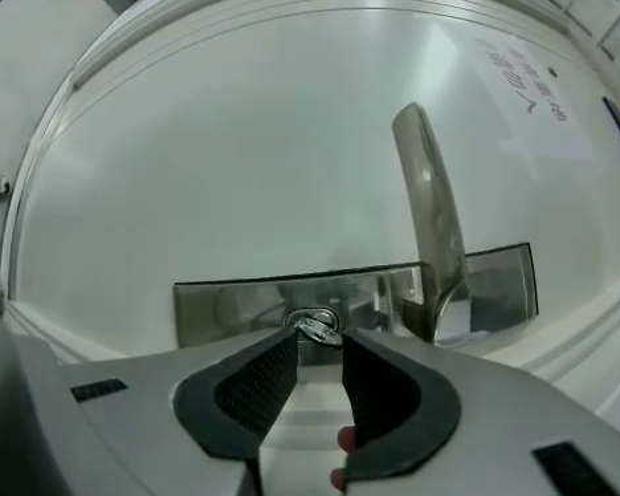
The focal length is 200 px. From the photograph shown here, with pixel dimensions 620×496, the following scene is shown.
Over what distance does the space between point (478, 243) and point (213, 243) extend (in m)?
0.230

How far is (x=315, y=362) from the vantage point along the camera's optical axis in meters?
0.136

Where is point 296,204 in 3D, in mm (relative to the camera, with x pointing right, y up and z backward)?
(-12, 36, -164)

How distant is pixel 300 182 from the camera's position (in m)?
0.167

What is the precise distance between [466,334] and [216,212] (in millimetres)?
202

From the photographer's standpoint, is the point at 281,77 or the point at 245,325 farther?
the point at 281,77

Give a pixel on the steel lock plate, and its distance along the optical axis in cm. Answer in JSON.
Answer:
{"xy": [224, 304], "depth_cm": 15.4}

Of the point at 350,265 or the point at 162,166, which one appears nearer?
the point at 350,265

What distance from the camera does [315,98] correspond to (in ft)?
0.583

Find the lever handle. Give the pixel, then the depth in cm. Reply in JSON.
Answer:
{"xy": [428, 211], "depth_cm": 8.8}

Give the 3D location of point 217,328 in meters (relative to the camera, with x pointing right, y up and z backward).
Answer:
(-0.075, -0.066, -0.151)

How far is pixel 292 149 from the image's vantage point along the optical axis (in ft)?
0.565

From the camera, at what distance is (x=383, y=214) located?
0.154 meters

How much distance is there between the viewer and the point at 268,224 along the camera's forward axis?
16.5cm

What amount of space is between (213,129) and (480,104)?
1.022 ft

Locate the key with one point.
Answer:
(317, 328)

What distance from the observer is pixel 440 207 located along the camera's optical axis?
0.275 ft

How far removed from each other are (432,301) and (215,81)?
0.334m

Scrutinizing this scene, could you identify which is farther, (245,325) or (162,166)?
(162,166)

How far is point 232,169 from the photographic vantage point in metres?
0.177
